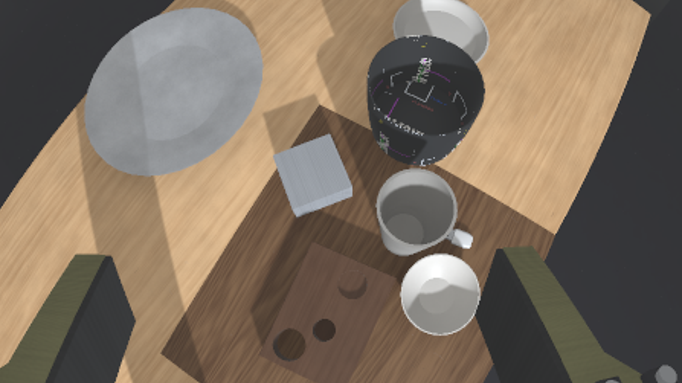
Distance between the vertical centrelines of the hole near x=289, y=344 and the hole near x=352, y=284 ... 92 millimeters
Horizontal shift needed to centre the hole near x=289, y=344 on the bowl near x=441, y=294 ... 167 millimeters
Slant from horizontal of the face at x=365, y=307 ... 1 degree
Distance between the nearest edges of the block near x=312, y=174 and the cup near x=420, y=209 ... 44 millimeters
